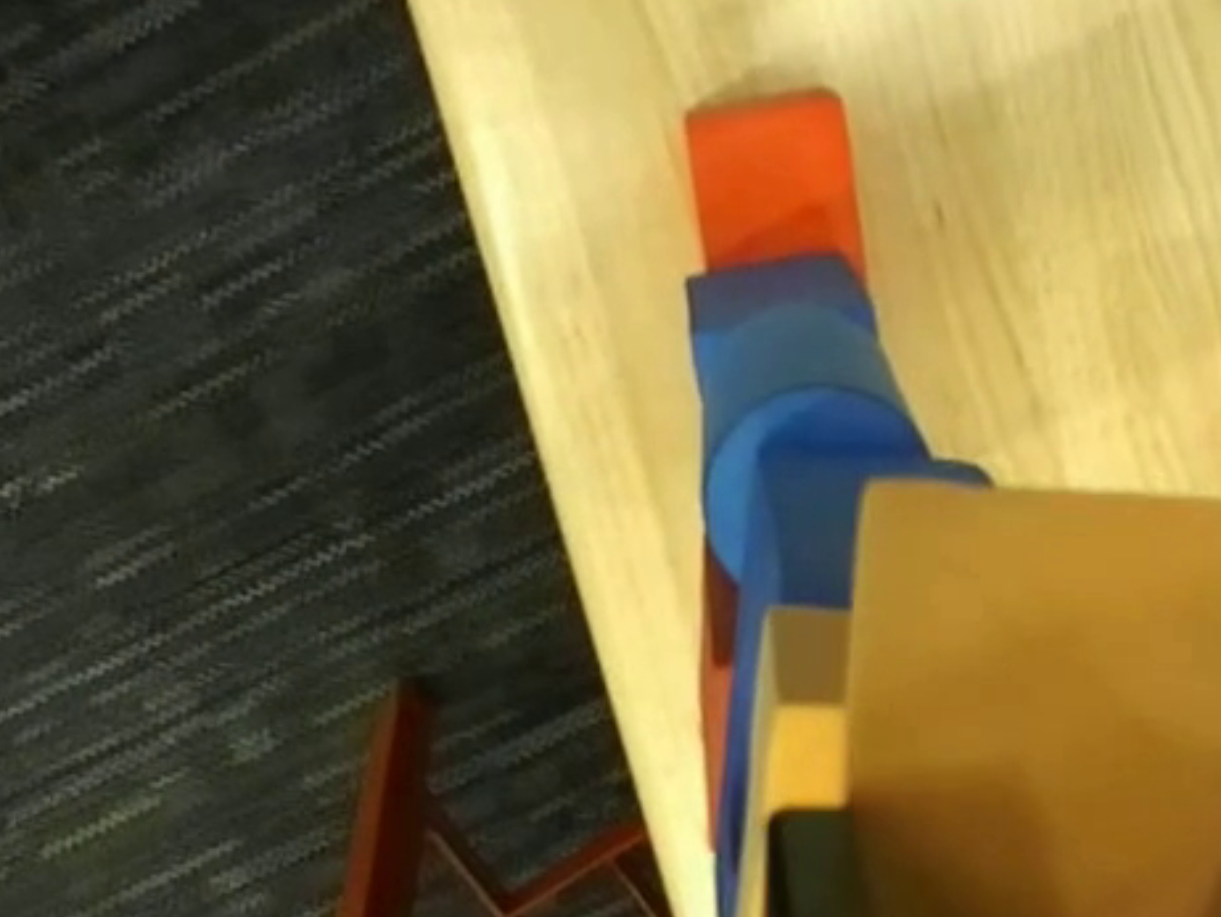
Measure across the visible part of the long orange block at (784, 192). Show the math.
Actual size ≈ 3.6 cm
Endpoints: (696, 205), (853, 183)
Apparent size = √((853 - 696)² + (205 - 183)²) = 159 px
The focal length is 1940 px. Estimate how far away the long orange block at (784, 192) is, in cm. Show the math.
Depth = focal length × actual size / apparent size = 1940 × 3.6 / 159 = 43.9 cm
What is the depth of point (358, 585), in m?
1.505
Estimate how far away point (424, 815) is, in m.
1.411
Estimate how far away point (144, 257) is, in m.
1.406
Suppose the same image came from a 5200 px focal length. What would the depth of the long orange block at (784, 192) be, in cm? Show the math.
Depth = focal length × actual size / apparent size = 5200 × 3.6 / 159 = 117.7 cm
